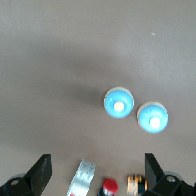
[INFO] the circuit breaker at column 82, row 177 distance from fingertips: 8.7 inches.
